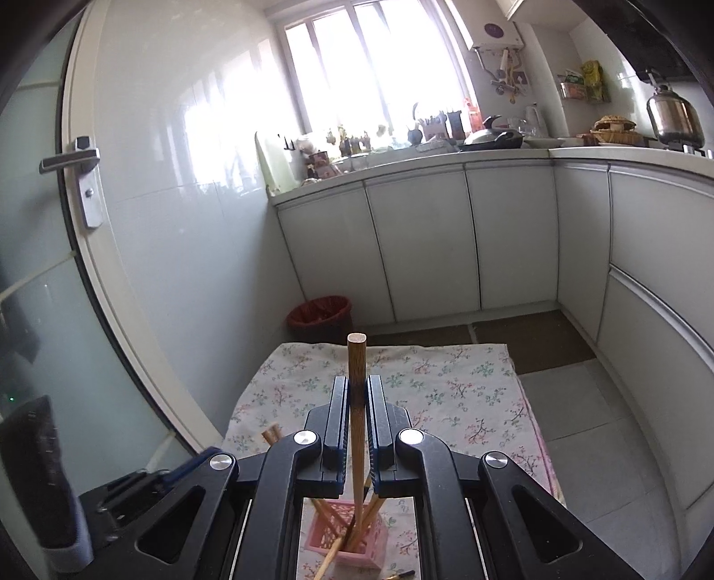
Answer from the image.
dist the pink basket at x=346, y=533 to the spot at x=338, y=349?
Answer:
From the pink basket at x=346, y=533 to the spot at x=338, y=349 it is 0.487 m.
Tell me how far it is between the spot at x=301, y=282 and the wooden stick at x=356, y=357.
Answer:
Measured in 3D, the distance from the spot at x=301, y=282 to the wooden stick at x=356, y=357 is 1.161 m.
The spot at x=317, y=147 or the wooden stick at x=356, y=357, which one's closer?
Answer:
Weighing the wooden stick at x=356, y=357 against the spot at x=317, y=147 for camera distance, the nearer is the wooden stick at x=356, y=357.
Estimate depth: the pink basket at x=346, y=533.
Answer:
From the viewpoint of this photo, the pink basket at x=346, y=533 is 0.245 m away.
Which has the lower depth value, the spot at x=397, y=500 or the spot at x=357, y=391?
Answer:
Between the spot at x=357, y=391 and the spot at x=397, y=500, the nearer to the camera turns out to be the spot at x=357, y=391.
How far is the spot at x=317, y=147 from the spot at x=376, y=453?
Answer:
As the crow flies, the spot at x=317, y=147 to the spot at x=376, y=453 is 1.698 m.
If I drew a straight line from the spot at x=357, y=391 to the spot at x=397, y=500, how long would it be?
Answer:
The spot at x=357, y=391 and the spot at x=397, y=500 sit about 0.342 m from each other.
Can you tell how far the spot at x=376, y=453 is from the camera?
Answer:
Along the camera's viewing axis, the spot at x=376, y=453 is 0.073 m out.
